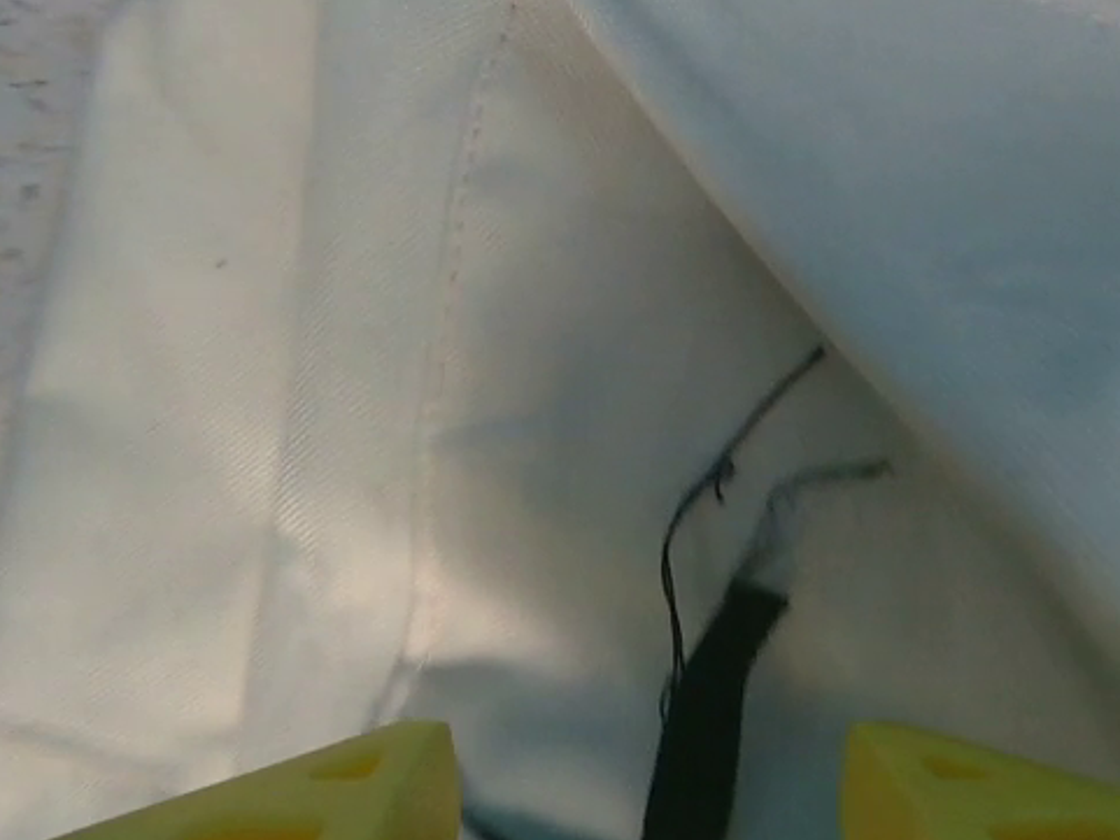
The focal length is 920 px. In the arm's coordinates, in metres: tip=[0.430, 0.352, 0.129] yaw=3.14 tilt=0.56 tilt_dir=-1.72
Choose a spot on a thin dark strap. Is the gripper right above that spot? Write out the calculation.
Thin dark strap: at (697, 745)
Going straight down, the gripper lands at: (618, 680)
Error right in the image ~ 0.012 m
Error up in the image ~ -0.010 m
Image right, in the arm's axes = (cos(yaw), sin(yaw)) = (cos(3.14), sin(3.14)) = (-1.000, 0.002)
Image up, in the arm's axes = (-sin(yaw), cos(yaw)) = (-0.002, -1.000)
Move = error right * image right + error up * image up = 0.012 * (-1.000, 0.002) + (-0.010) * (-0.002, -1.000) = (-0.012, 0.010) m
Goal = tip + move = (0.430, 0.352) + (-0.012, 0.010) = (0.418, 0.362) m
Length of the move = sqrt((-0.012)**2 + 0.010**2) = 0.016 m
Lined up (within 0.02 m)? 0.016 < 0.02, so yes
